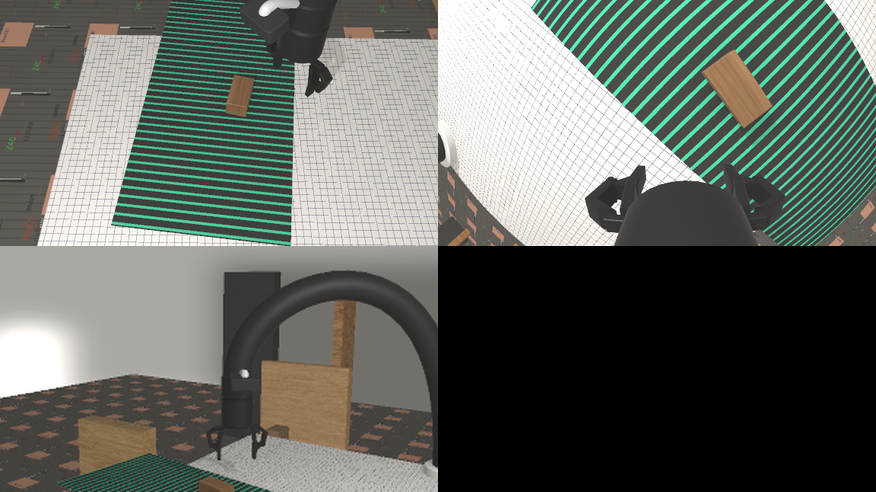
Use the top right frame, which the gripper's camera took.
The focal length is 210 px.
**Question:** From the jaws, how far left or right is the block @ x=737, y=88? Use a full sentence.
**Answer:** Taken left-right from the claw, the block @ x=737, y=88 is located 4.6 centimetres right.

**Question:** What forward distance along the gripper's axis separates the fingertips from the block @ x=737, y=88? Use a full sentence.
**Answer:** Only counting the approach direction, the block @ x=737, y=88 is forward of the fingertip plane by 2.2 centimetres.

